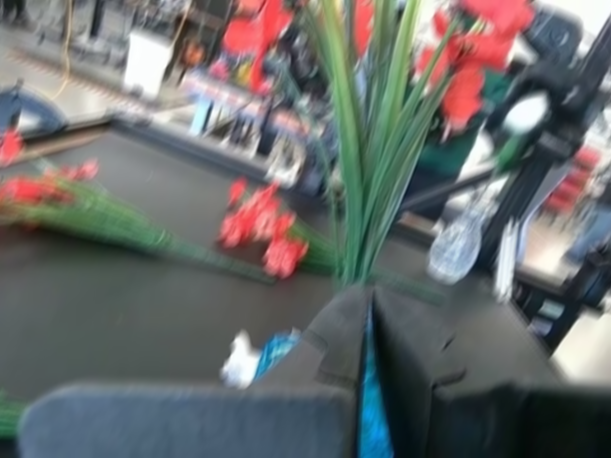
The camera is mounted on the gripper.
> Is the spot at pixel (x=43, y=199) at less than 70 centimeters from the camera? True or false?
true
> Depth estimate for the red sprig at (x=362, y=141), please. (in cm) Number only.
14
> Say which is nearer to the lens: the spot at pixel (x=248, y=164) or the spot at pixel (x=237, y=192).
spot at pixel (x=237, y=192)
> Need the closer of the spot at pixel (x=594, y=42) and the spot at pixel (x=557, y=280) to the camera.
spot at pixel (x=594, y=42)
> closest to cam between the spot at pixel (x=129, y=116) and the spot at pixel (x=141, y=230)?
spot at pixel (x=141, y=230)
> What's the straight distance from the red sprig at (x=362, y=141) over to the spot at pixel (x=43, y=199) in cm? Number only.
39
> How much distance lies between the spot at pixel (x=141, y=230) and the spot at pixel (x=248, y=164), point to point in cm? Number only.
39
